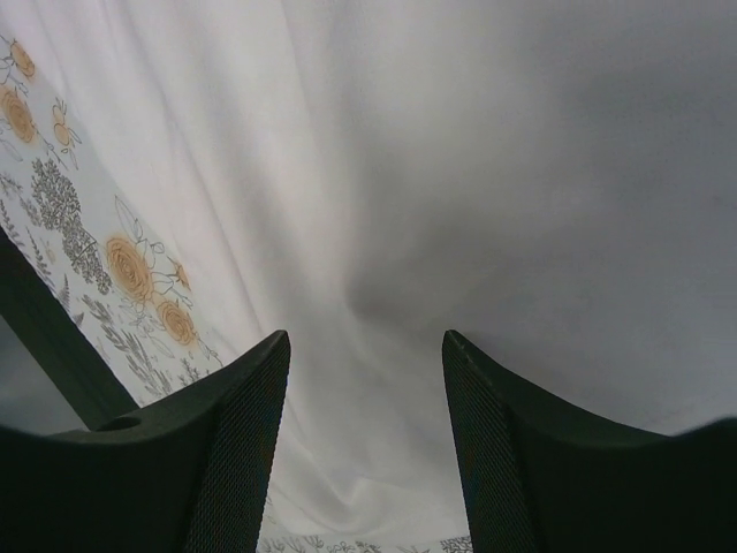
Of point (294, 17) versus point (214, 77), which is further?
point (214, 77)

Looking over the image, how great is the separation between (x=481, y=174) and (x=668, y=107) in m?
0.045

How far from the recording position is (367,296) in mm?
167

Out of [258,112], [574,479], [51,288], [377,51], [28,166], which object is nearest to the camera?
[574,479]

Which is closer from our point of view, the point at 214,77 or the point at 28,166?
the point at 214,77

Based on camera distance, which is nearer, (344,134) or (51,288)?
(344,134)

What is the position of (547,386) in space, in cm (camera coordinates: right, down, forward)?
(5.6, 3.3, 14.2)

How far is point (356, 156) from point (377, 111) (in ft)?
0.053

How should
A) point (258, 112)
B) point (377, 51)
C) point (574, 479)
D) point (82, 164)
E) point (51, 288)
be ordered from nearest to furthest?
point (574, 479)
point (377, 51)
point (258, 112)
point (82, 164)
point (51, 288)

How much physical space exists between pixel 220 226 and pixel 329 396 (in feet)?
0.292

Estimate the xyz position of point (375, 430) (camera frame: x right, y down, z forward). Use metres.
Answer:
(0.003, 0.064, 0.194)

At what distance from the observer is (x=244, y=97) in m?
0.160

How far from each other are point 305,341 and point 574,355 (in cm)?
10.8

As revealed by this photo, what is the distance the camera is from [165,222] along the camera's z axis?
21.6 centimetres

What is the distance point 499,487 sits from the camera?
86mm

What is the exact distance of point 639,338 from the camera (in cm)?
12.1

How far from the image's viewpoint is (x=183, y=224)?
0.209 meters

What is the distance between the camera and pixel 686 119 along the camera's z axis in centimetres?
9.8

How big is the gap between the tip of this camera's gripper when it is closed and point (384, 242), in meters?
0.033

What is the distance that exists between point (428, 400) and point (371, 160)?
0.090 meters

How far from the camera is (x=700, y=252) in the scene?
0.106 m

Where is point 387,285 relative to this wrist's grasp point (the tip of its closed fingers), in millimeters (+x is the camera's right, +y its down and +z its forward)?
(8, -18, 11)

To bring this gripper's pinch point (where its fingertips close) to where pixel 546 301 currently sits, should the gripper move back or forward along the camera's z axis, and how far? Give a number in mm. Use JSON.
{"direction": "back", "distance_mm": 18}

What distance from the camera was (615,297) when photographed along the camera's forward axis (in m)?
0.121

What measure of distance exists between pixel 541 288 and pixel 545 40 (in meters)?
0.064

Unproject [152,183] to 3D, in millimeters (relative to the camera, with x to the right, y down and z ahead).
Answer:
(-101, -46, 210)

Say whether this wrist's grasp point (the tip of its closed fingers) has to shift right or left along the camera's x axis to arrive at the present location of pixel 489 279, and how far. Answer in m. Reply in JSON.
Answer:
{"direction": "right", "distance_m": 0.038}
